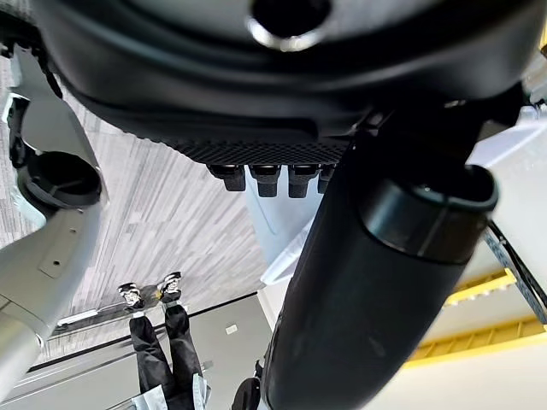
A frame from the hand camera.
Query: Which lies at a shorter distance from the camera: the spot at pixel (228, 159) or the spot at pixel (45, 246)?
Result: The spot at pixel (228, 159).
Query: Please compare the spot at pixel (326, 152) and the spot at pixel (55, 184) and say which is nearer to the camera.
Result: The spot at pixel (326, 152).
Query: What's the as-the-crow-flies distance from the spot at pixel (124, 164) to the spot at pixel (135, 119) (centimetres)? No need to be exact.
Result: 86 centimeters.
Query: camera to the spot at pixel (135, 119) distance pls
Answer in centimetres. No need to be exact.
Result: 5 centimeters.
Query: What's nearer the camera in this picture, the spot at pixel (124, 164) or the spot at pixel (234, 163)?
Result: The spot at pixel (234, 163).
